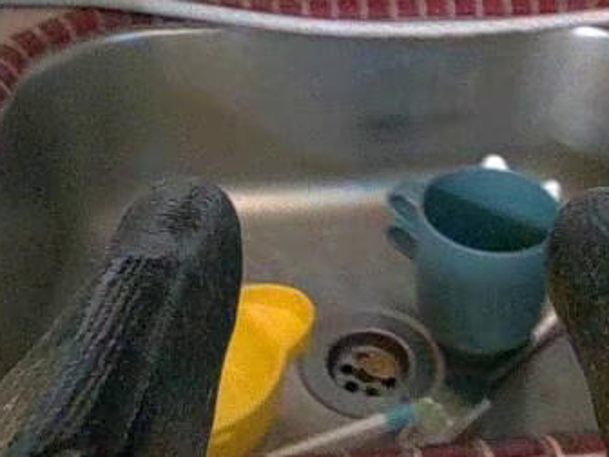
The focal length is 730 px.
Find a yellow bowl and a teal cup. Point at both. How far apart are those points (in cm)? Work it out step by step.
Yellow bowl: at (274, 312), depth ≈ 38.8 cm
Teal cup: at (472, 227), depth ≈ 44.3 cm
Gap in the image plane ≈ 12.2 cm
Depth gap = 44.3 - 38.8 = 5.5 cm
Total distance = √(gap in the image plane² + depth gap²) = √(12.2² + 5.5²) = 13.4 cm
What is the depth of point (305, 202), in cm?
51.8
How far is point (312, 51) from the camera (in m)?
0.47
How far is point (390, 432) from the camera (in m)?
0.39
